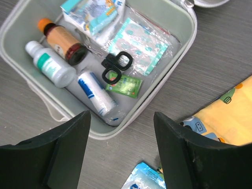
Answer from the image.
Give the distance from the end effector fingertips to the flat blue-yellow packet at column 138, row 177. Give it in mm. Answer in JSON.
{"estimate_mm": 183}
